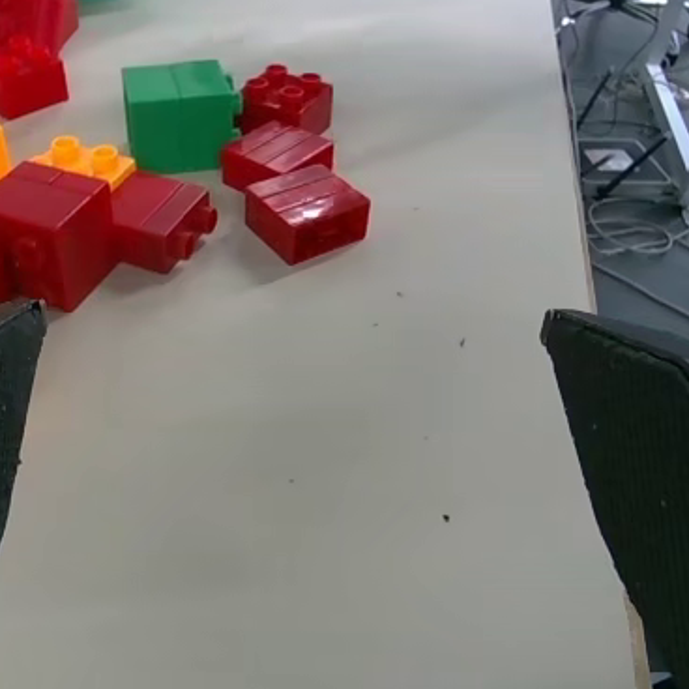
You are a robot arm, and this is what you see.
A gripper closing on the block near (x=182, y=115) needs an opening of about 4.1 cm.
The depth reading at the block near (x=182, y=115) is 26.9 cm.
